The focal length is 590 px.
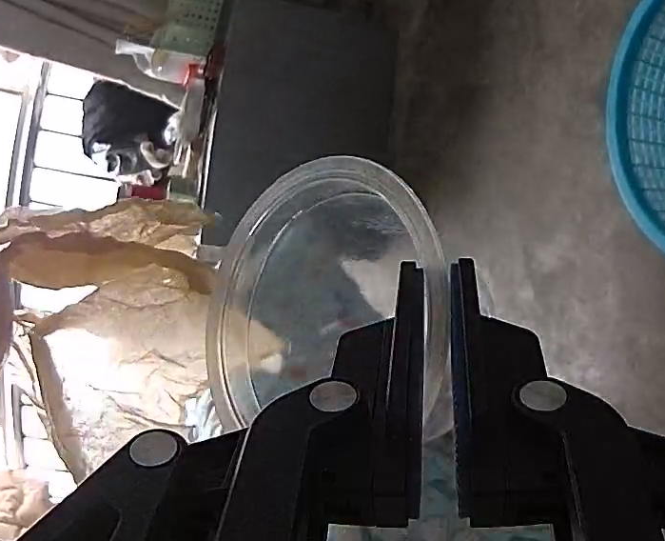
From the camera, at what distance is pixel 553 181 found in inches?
31.41

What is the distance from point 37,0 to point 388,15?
929mm

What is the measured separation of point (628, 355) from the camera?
65.4cm

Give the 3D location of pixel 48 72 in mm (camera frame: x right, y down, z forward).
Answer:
(-1255, -758, 2209)

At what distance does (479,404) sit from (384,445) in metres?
0.015

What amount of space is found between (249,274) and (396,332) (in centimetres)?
8.0

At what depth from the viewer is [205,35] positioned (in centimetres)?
122.2

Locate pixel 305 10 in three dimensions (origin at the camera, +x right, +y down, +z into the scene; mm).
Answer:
(-74, -578, 1228)

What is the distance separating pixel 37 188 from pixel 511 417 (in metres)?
2.568

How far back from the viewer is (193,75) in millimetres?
1290

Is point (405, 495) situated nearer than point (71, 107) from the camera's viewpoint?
Yes

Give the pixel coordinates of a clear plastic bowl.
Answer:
(324, 266)

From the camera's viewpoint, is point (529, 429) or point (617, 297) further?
point (617, 297)

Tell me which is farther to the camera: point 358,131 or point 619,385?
point 358,131

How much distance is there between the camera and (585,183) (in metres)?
0.734

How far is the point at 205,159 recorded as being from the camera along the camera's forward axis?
3.992 feet

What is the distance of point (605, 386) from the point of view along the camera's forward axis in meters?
0.690

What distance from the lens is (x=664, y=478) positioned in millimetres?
68
